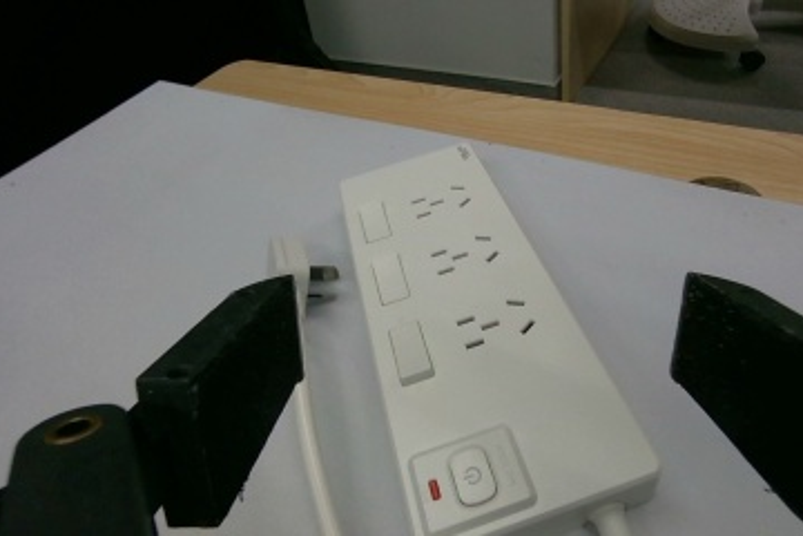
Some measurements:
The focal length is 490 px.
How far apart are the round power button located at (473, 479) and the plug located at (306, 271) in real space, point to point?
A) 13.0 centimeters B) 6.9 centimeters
A)
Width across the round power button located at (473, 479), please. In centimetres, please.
1.3 centimeters.
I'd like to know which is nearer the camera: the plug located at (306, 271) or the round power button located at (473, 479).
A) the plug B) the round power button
B)
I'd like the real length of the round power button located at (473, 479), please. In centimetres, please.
1.8 centimeters.
